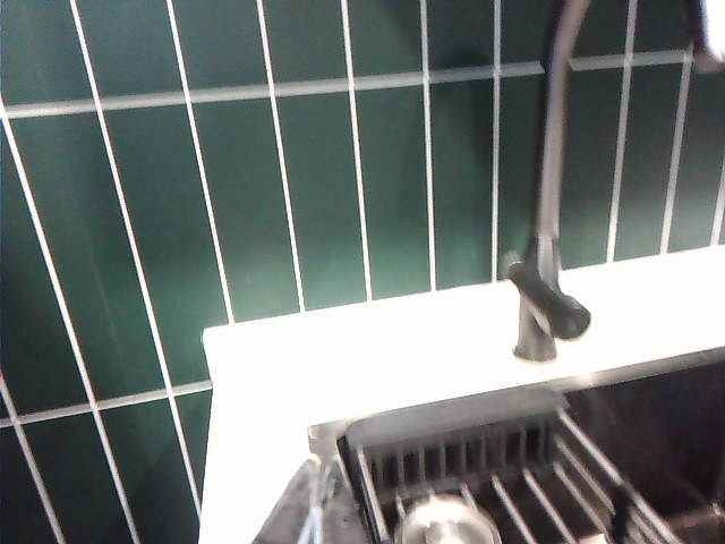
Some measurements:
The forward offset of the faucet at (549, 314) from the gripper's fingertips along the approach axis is 0.33 meters.
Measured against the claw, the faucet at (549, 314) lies right.
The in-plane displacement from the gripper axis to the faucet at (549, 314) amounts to 0.17 meters right and 0.18 meters down.
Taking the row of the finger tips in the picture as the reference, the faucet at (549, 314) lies above it.
